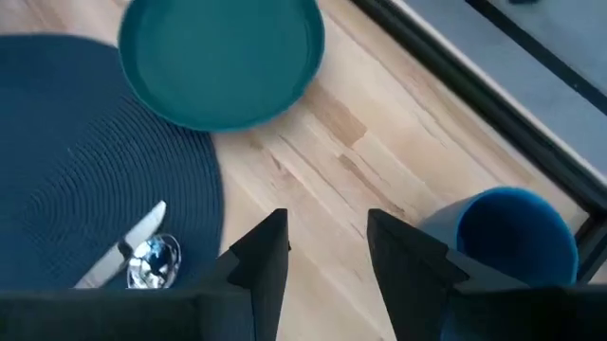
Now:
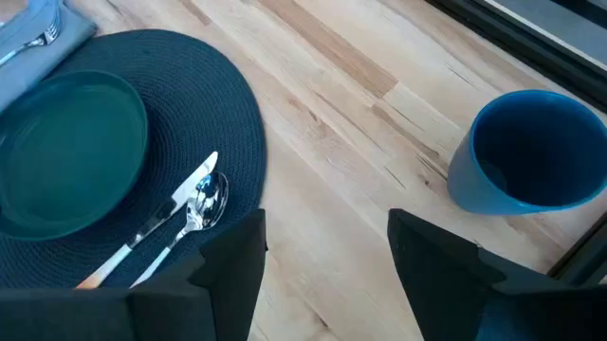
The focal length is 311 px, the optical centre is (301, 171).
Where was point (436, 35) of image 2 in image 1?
[407, 82]
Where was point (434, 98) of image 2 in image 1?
[403, 151]
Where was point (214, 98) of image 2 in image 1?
[161, 134]
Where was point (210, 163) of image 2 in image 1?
[157, 214]
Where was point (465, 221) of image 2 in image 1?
hidden
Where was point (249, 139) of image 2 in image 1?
[204, 187]
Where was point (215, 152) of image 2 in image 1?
[163, 202]
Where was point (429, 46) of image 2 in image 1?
[399, 94]
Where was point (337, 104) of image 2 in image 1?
[303, 151]
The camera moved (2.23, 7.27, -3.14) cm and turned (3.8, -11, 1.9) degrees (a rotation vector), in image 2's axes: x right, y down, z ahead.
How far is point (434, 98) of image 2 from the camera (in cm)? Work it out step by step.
In image 1: (403, 151)
Lens distortion: small
Without the rotation = (403, 151) rotated by (-3.8, 11, -1.9) degrees = (474, 166)
Disparity in y = 166 - 98 = 68 px
Pixels from centre = 166 - 171 = -5 px
Depth = (focal length × move down - pixels from centre × move ahead) / disparity = (311 × 7.27 - (-5) × (-3.14)) / 68 = (2260.97 - 15.7) / 68 = 2245.27 / 68 = 33.0 cm
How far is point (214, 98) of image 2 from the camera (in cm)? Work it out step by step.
In image 1: (161, 134)
Lens distortion: small
Without the rotation = (161, 134) rotated by (-3.8, 11, -1.9) degrees = (228, 160)
Disparity in y = 160 - 98 = 62 px
Pixels from centre = 160 - 171 = -11 px
Depth = (focal length × move down - pixels from centre × move ahead) / disparity = (311 × 7.27 - (-11) × (-3.14)) / 62 = (2260.97 - 34.54) / 62 = 2226.43 / 62 = 35.9 cm
